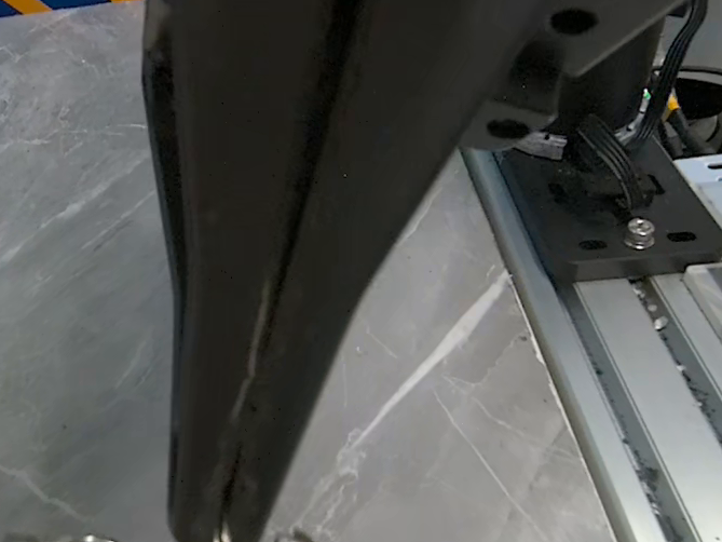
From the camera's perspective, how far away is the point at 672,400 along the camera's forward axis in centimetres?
28.6

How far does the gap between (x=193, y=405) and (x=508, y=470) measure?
0.19 metres

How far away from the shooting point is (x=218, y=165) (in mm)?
79

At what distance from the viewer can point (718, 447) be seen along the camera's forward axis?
27.1 centimetres

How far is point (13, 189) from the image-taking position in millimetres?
376

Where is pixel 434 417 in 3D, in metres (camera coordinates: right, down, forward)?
(0.023, 0.050, 0.272)

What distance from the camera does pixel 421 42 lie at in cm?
8.1

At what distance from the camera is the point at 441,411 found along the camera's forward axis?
0.899 feet

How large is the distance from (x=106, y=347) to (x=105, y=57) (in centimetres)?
26.8

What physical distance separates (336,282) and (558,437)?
7.98 inches

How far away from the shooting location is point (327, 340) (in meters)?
0.09

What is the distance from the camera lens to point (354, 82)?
80mm

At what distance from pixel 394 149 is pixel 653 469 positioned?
0.718ft

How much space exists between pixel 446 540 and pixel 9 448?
6.34 inches

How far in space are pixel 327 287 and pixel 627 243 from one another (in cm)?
27.0

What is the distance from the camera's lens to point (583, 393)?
28.5 centimetres

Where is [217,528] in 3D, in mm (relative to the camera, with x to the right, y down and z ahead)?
(-18, 30, 86)

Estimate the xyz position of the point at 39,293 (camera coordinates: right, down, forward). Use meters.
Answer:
(-0.151, 0.010, 0.316)

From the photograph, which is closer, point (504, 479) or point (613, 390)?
point (504, 479)
